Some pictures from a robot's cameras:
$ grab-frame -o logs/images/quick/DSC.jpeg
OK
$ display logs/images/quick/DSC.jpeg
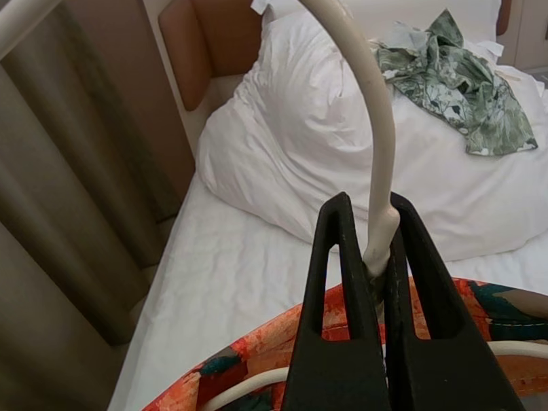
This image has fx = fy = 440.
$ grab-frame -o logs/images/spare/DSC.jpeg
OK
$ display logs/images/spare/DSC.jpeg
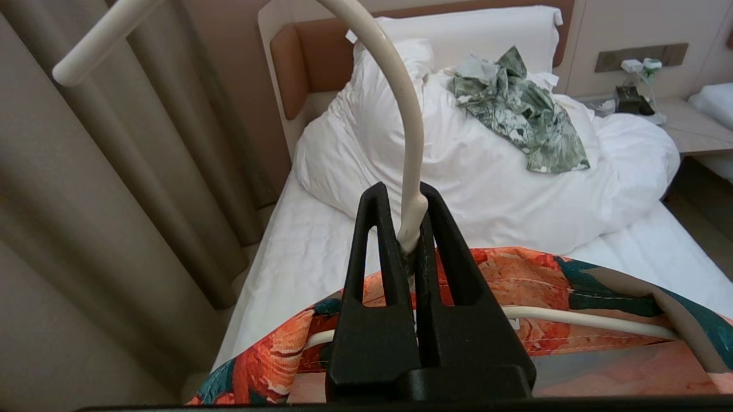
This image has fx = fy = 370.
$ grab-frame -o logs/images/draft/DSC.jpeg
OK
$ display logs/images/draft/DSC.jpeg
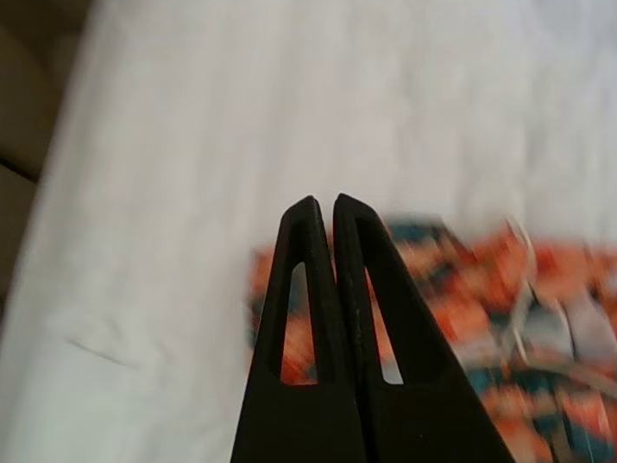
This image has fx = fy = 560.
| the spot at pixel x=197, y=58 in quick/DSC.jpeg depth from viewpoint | 1.59 m |
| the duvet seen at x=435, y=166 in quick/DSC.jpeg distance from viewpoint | 0.89 m |
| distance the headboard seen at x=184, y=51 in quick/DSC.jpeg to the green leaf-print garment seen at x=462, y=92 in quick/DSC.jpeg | 0.94 m |
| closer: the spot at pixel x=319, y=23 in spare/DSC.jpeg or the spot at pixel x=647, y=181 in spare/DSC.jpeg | The spot at pixel x=647, y=181 in spare/DSC.jpeg |
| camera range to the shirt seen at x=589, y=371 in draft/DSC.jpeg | 0.44 m |
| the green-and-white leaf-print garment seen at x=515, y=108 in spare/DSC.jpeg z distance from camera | 0.90 m |
